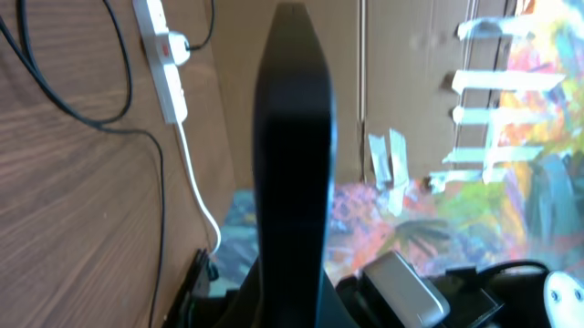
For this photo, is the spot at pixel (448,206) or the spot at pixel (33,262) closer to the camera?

spot at pixel (33,262)

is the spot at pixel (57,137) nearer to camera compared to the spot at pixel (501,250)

Yes.

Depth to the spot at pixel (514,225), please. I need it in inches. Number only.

43.4

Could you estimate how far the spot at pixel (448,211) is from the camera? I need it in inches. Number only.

42.6

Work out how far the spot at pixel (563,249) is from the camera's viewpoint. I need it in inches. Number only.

45.0

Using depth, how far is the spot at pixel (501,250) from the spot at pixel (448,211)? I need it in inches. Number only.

11.9

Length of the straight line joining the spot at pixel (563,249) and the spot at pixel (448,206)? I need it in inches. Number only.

20.6

